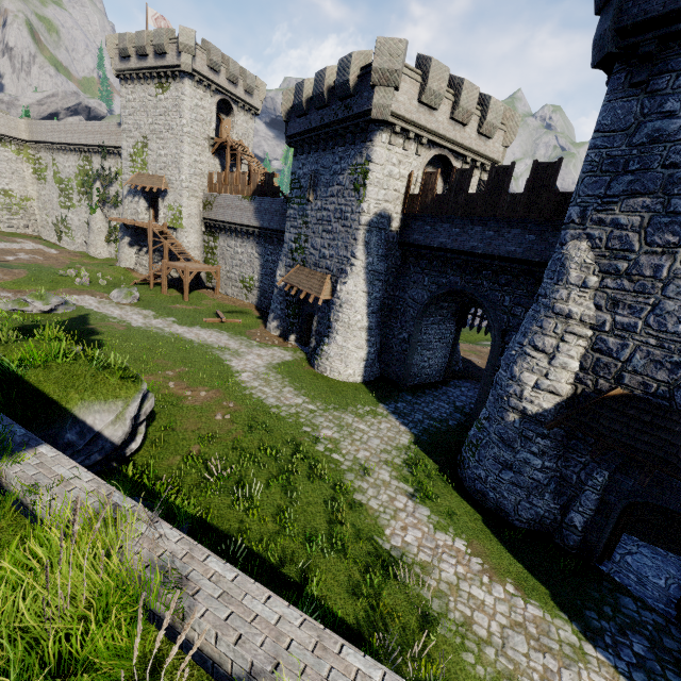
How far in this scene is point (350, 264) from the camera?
1952 centimetres

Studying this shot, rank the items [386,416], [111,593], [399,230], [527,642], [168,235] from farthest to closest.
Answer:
1. [168,235]
2. [399,230]
3. [386,416]
4. [527,642]
5. [111,593]

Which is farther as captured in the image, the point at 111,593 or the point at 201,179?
the point at 201,179

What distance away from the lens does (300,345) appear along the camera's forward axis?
84.1ft

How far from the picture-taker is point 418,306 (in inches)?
778

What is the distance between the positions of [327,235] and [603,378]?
16221 millimetres

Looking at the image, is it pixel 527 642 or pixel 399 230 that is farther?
pixel 399 230

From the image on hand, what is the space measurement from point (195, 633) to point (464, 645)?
24.0 ft

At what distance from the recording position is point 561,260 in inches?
413

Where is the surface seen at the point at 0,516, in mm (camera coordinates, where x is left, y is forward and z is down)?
(3456, 3461, 1790)

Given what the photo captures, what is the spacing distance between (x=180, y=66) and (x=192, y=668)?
4202cm

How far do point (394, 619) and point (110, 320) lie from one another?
25.4 meters

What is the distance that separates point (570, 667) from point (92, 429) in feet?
39.7

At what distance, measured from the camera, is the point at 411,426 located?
16500 mm

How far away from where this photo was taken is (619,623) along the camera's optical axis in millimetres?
8547

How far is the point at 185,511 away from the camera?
29.3ft

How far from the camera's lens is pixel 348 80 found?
17422 millimetres

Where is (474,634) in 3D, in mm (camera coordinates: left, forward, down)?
(-3030, 7727, 6676)

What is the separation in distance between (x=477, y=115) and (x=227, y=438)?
71.9 feet

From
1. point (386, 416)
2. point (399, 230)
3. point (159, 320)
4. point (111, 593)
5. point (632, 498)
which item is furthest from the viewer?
point (159, 320)

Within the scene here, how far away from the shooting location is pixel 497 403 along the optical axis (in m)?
12.0

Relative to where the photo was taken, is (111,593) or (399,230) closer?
(111,593)

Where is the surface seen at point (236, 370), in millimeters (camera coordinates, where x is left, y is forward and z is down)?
(5946, 19516, 1738)
